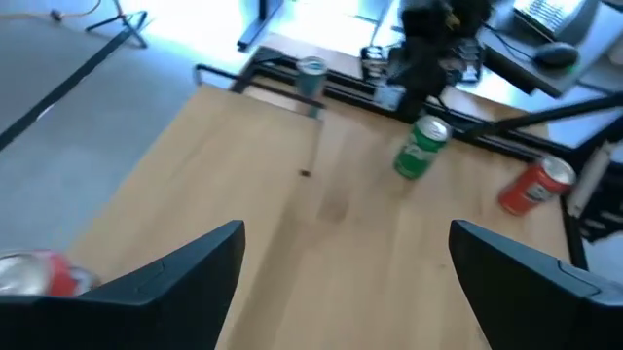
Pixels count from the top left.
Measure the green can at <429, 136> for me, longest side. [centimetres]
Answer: I'd guess 12.8cm.
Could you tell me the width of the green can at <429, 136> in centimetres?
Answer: Probably around 5.7cm.
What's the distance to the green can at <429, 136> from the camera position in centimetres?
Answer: 52.9cm from the camera.
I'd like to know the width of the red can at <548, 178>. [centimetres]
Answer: 6.1cm wide.
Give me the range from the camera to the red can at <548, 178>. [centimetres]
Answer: Roughly 52.3cm from the viewpoint.
